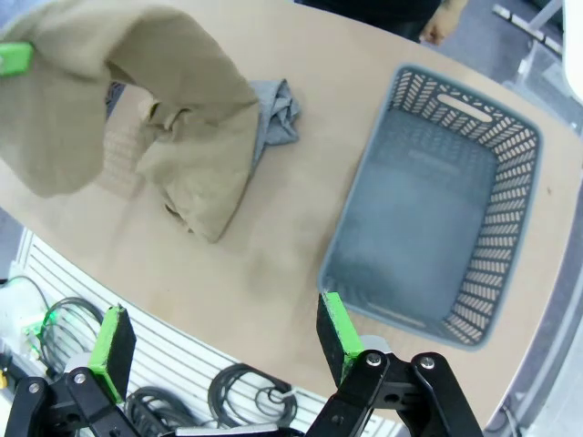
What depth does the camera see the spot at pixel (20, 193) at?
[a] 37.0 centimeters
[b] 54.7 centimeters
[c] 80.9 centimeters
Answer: [b] 54.7 centimeters
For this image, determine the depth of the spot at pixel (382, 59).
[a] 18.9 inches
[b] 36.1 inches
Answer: [a] 18.9 inches
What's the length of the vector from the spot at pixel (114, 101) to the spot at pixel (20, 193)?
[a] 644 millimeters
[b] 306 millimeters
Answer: [b] 306 millimeters
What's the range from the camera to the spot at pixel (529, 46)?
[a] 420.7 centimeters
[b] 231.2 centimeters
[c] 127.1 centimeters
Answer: [c] 127.1 centimeters
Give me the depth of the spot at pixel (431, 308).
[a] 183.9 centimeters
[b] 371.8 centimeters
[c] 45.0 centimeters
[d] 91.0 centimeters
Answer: [c] 45.0 centimeters
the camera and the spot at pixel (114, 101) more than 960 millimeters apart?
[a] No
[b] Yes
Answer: [a] No
